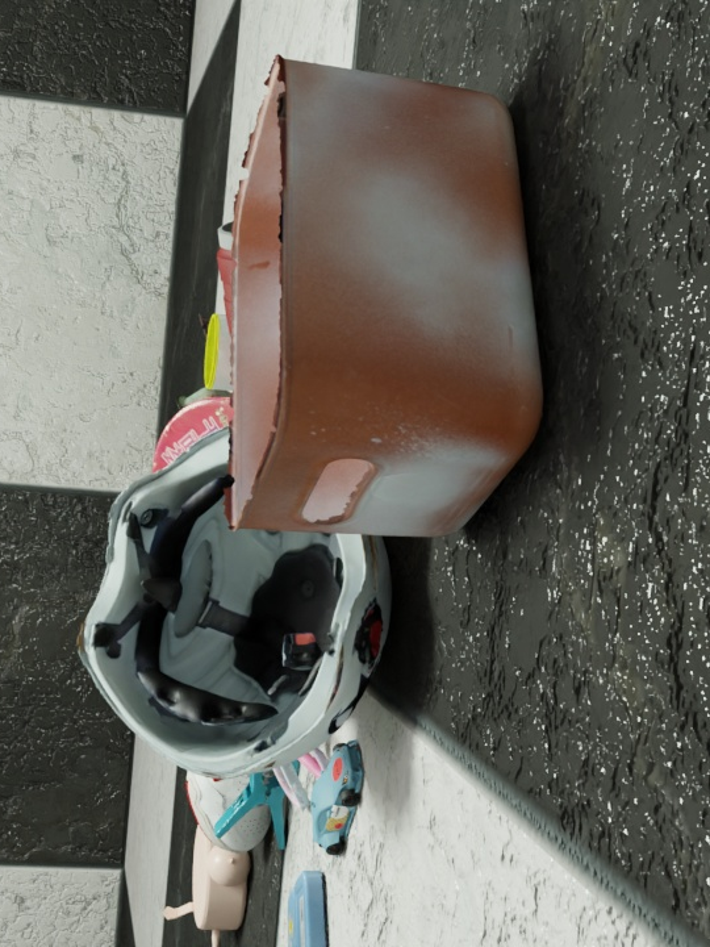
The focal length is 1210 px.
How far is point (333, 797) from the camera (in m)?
0.987
